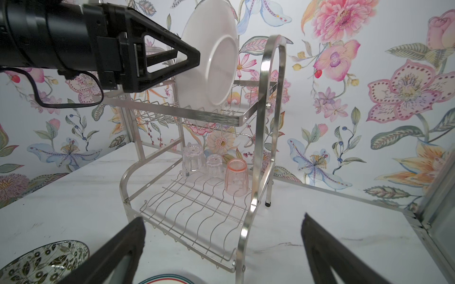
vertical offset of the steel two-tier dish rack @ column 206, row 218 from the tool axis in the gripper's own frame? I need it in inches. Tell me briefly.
It's 12.2 in down.
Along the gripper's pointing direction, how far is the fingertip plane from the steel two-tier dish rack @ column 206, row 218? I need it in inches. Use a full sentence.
The forward distance from the fingertips along the tool axis to the steel two-tier dish rack @ column 206, row 218 is 9.4 in.
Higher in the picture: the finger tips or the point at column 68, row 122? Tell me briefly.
In the picture, the point at column 68, row 122 appears higher than the finger tips.
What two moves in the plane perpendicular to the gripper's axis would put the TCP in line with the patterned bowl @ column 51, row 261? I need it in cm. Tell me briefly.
Go 31.2 cm to the left and 24.3 cm down.
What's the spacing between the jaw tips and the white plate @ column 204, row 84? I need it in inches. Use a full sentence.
The white plate @ column 204, row 84 lies roughly 7.5 in from the fingertips.
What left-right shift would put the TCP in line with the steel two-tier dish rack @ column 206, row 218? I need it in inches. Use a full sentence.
The left-right offset of the steel two-tier dish rack @ column 206, row 218 with respect to the end effector is 1.5 in to the left.
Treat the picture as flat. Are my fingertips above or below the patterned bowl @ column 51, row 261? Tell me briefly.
The fingertips appear above the patterned bowl @ column 51, row 261 in the picture.
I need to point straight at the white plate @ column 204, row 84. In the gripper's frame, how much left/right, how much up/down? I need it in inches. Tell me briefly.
It's 0.9 in to the left and 1.7 in up.
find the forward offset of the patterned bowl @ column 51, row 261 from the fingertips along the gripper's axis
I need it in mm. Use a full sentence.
In the pointing direction, the distance still to close between the jaws and the patterned bowl @ column 51, row 261 is 105 mm.
